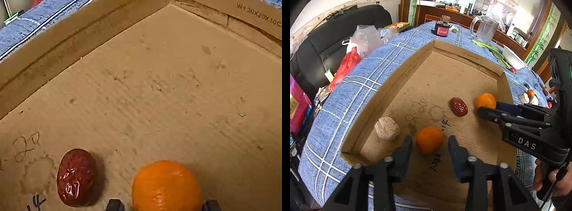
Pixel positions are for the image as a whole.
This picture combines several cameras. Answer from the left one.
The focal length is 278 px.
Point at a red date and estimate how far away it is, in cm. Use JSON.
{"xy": [75, 176], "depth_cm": 13.5}
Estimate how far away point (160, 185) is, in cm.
10.9
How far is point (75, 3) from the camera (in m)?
0.26
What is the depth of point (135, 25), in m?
0.23
